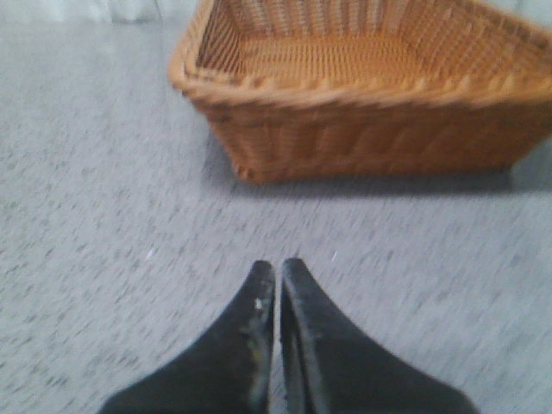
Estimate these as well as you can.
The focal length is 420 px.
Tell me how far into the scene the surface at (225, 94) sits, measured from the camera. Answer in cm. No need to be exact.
19 cm
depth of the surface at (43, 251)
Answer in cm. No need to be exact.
20 cm
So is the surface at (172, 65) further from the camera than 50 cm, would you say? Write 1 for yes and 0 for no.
0
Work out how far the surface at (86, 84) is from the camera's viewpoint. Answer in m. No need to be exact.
0.38 m
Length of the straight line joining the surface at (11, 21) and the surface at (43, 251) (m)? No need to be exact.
0.50 m
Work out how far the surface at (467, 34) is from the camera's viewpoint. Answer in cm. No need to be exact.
35 cm
